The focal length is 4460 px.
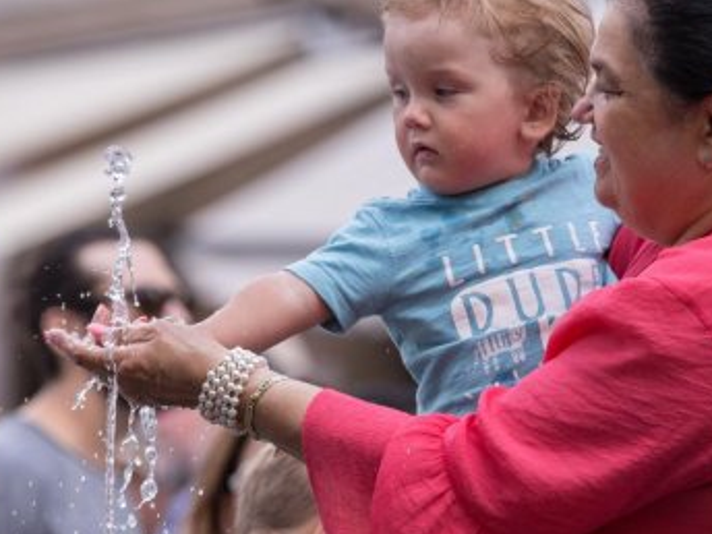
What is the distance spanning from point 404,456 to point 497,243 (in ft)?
3.25

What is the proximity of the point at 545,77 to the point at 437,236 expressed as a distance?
326mm

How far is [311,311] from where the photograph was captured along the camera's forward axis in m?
5.75

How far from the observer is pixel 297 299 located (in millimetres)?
5721

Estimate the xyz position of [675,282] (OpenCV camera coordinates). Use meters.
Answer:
(0.35, 0.02, 4.81)

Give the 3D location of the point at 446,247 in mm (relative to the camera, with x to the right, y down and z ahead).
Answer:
(119, -26, 5884)

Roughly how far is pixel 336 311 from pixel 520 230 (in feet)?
1.01

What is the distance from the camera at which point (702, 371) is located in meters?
4.78

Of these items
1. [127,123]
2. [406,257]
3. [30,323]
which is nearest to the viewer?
[406,257]

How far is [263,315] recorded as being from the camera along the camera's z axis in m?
5.64

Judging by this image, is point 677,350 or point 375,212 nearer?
point 677,350

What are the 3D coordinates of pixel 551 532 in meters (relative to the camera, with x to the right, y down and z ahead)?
(0.21, 0.29, 4.84)

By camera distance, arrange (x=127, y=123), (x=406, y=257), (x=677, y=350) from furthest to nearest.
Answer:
(x=127, y=123) > (x=406, y=257) > (x=677, y=350)

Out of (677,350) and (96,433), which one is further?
(96,433)

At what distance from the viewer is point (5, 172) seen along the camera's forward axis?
21.0 meters

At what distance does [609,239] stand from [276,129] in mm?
13293

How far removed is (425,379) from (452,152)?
0.31m

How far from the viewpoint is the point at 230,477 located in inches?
323

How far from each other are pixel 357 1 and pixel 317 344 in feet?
33.5

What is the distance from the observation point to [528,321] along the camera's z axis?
5.80 meters

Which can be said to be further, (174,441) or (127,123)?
(127,123)

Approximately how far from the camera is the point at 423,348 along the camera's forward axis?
19.3 feet

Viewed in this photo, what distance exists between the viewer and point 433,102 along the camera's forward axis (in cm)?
600
